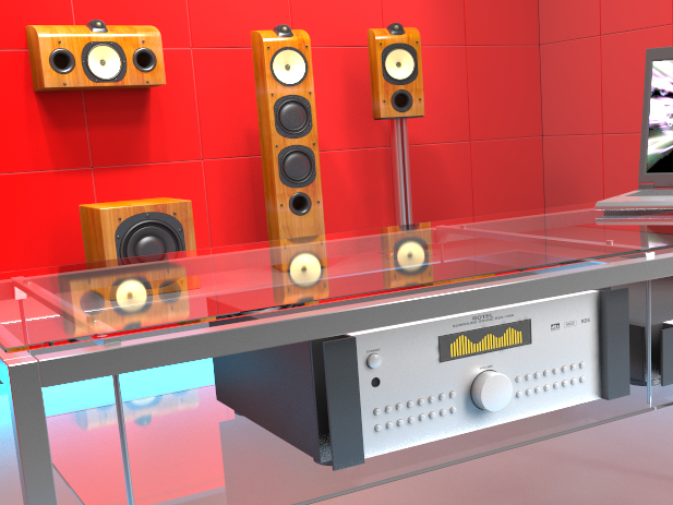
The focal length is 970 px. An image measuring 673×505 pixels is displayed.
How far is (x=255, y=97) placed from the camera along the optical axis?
15.3 feet

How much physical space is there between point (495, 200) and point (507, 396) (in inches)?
170

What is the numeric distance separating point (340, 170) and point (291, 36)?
0.91 m

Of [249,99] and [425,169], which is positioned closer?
[249,99]

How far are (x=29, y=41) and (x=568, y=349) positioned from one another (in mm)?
3489

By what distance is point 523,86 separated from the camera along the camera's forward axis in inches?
211

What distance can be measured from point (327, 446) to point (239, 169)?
3678 mm

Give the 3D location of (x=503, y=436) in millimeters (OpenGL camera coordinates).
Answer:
(201, -223, -1146)

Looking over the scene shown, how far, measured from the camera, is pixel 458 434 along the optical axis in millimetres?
1118

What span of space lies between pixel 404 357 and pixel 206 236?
3610 mm

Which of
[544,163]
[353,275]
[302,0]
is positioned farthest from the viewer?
[544,163]

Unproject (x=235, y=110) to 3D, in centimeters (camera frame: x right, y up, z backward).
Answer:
(-47, 66, -463)

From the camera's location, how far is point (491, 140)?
5.30 metres

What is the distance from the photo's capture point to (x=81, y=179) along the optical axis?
434 centimetres

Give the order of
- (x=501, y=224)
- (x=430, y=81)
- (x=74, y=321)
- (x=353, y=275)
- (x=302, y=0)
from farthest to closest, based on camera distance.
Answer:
(x=430, y=81), (x=302, y=0), (x=501, y=224), (x=353, y=275), (x=74, y=321)

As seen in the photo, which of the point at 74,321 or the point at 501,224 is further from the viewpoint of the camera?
the point at 501,224

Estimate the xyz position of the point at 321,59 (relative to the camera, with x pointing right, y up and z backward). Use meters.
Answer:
(-0.07, 0.94, -4.81)

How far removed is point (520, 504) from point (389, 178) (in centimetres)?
306

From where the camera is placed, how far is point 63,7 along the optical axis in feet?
14.0

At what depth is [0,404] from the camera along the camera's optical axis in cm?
339

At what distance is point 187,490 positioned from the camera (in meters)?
1.06

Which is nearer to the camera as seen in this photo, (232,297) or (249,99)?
(232,297)

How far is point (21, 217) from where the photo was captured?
4.24m
